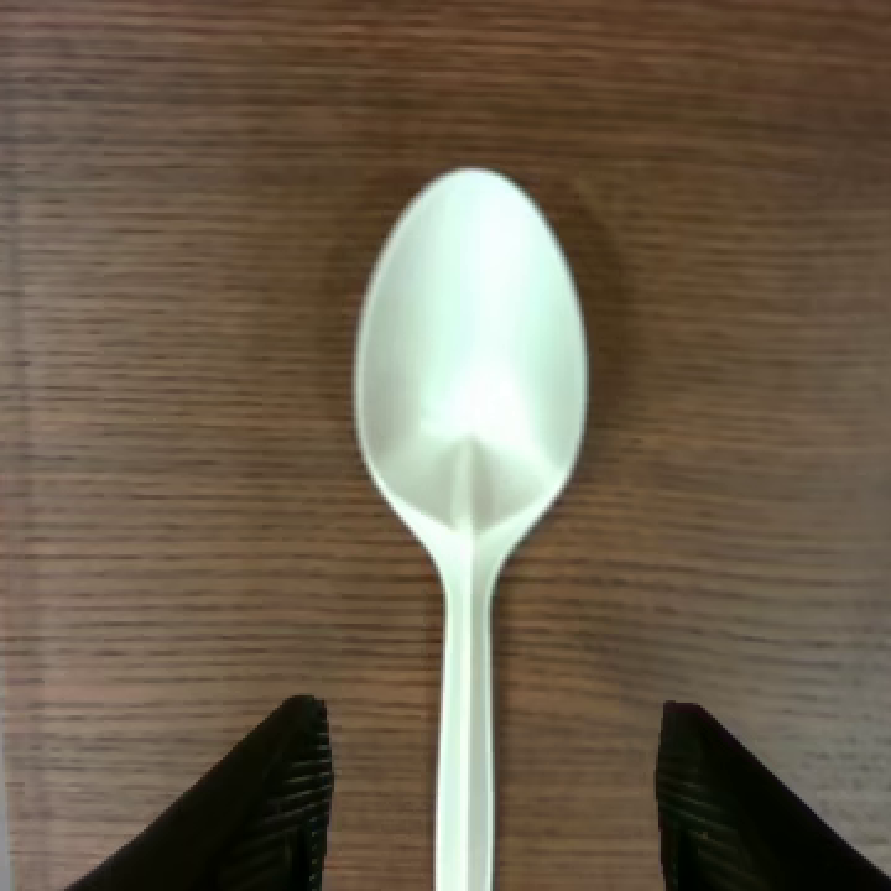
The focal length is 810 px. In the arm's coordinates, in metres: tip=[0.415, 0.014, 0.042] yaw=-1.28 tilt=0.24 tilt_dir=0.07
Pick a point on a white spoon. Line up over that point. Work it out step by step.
White spoon: pixel (469, 337)
Where the gripper would land: (479, 592)
Error right in the picture: about -0.002 m
Error up in the picture: about 0.045 m
Picture right, in the arm's axes = (cos(yaw), sin(yaw)) = (cos(-1.28), sin(-1.28)) = (0.287, -0.958)
Picture up, in the arm's axes = (-sin(yaw), cos(yaw)) = (0.958, 0.287)
Move = error right * picture right + error up * picture up = -0.002 * (0.287, -0.958) + 0.045 * (0.958, 0.287) = (0.043, 0.015) m
Goal = tip + move = (0.415, 0.014) + (0.043, 0.015) = (0.458, 0.029) m
Distance to move = sqrt(0.043^2 + 0.015^2) = 0.046 m
Lined up already (within 0.02 m)? 0.046 >= 0.02, so no
